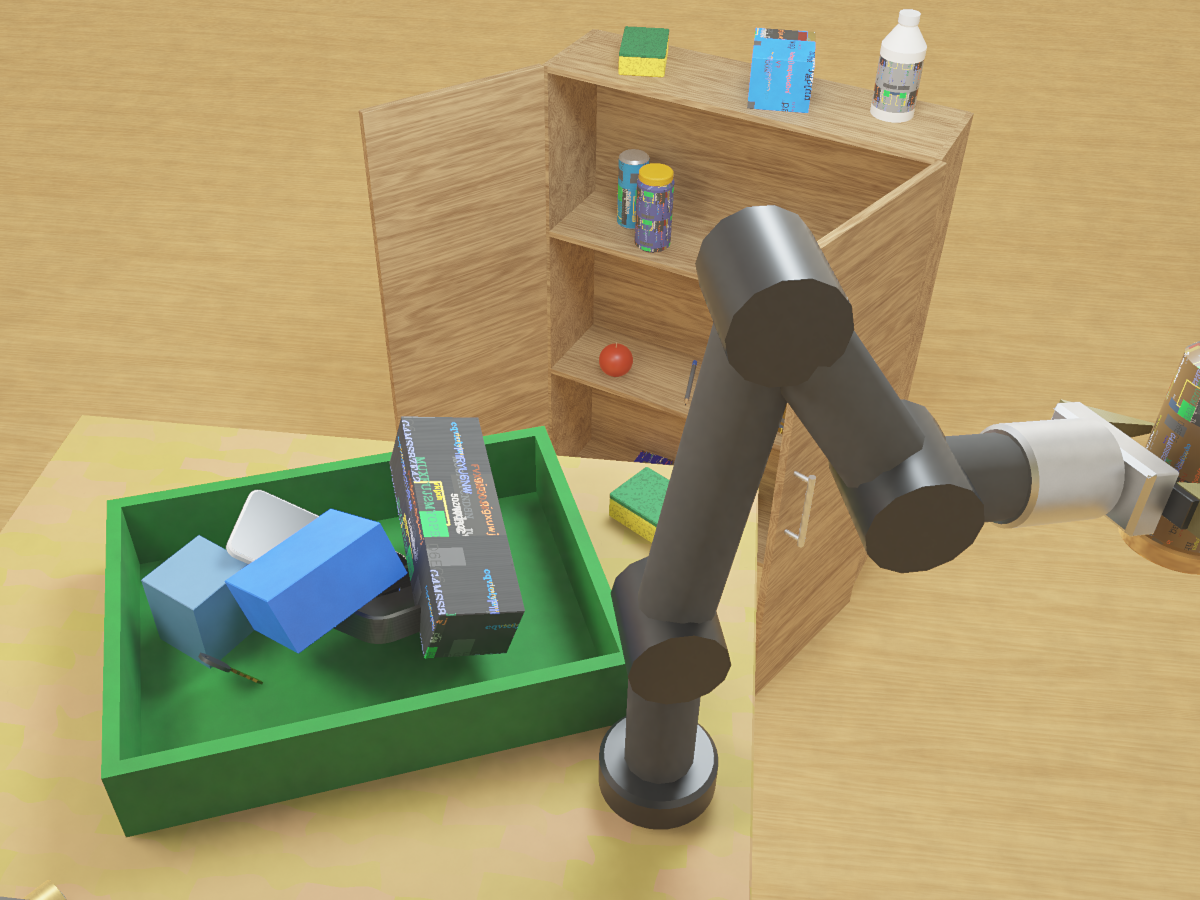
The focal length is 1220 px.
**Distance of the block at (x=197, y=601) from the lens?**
985 mm

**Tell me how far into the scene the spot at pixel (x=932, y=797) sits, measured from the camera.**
2008 mm

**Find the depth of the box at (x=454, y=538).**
987 mm

